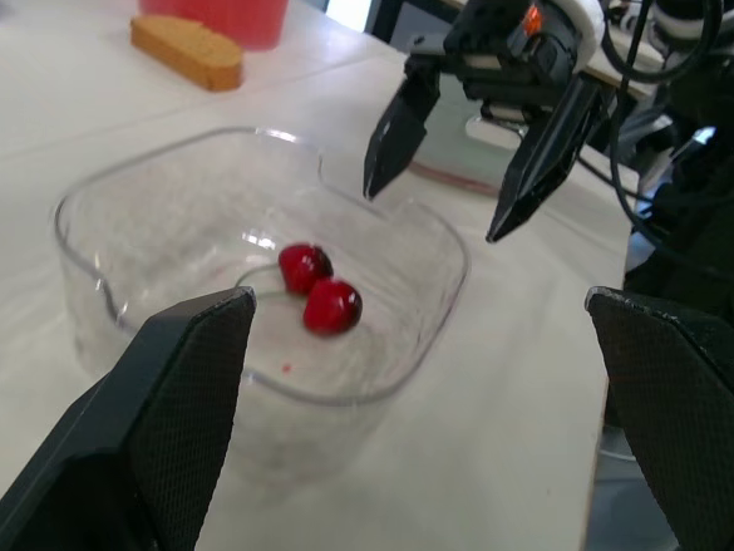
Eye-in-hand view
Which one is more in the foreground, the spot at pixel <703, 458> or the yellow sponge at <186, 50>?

It looks like the spot at pixel <703, 458> is nearer.

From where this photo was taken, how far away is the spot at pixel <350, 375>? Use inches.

Somewhere near 10.2 inches.

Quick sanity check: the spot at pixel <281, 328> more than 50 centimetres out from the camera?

no

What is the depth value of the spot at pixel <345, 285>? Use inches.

I'd estimate 10.7 inches.

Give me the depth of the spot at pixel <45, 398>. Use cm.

That's 19.9 centimetres.

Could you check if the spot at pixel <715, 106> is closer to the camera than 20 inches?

yes

